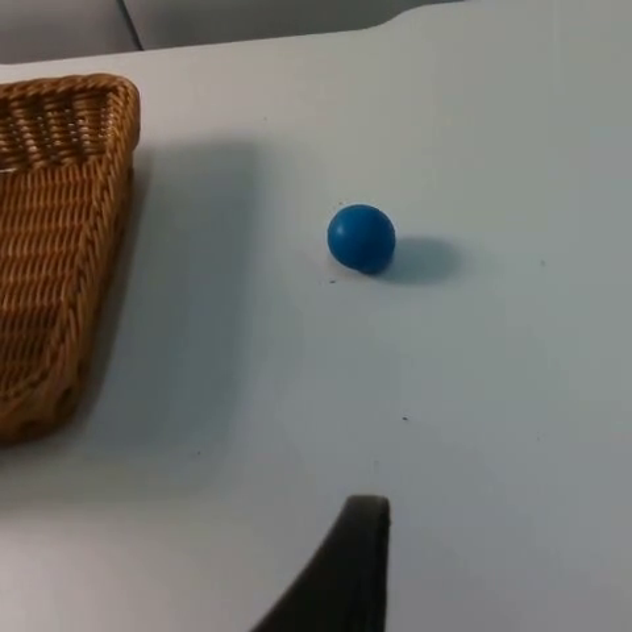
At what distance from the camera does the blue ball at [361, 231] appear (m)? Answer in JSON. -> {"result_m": 0.50}
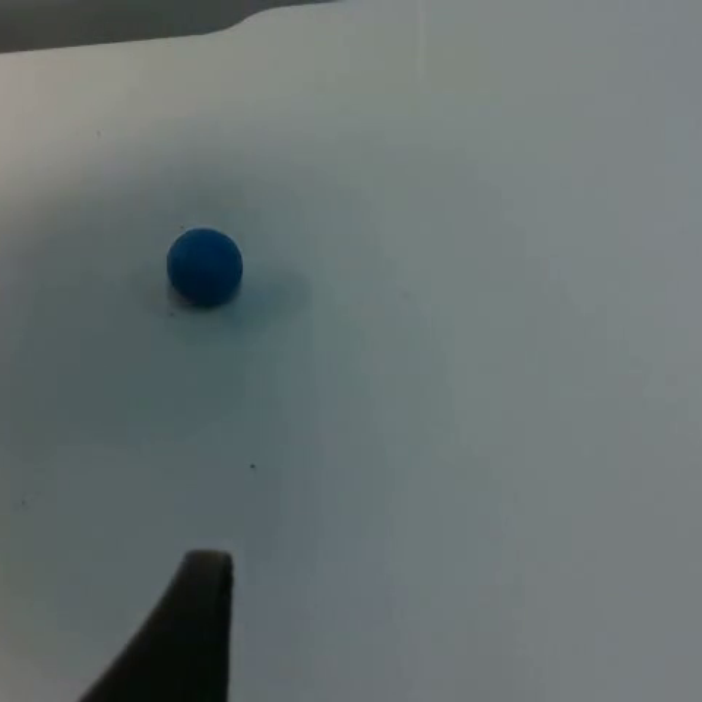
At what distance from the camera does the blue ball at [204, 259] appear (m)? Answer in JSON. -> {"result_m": 0.50}
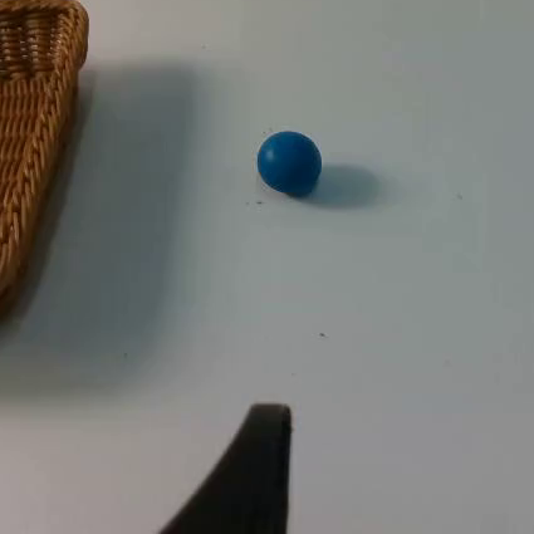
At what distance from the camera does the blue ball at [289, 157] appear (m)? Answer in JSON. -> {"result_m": 0.50}
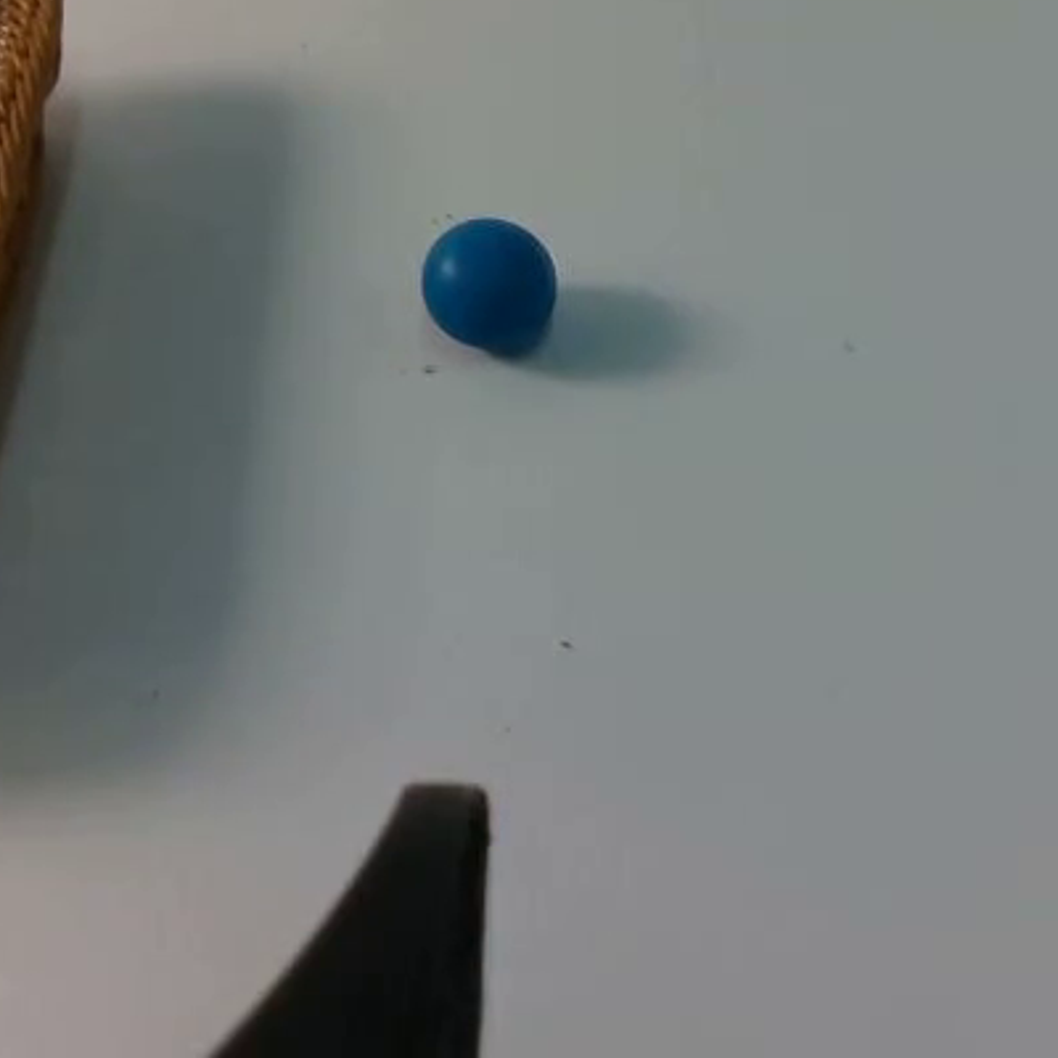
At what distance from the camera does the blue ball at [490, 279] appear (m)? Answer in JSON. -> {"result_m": 0.51}
